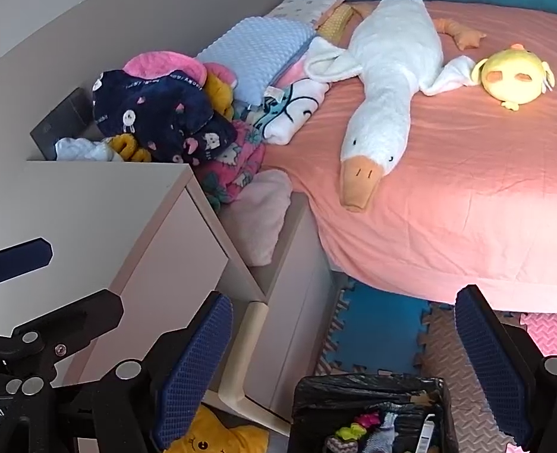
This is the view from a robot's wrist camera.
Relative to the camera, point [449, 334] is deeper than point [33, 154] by 24.3 cm.
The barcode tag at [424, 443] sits 70.8 cm from the camera.
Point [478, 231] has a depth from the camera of 69.2 cm.
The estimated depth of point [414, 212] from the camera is 73.0 cm.
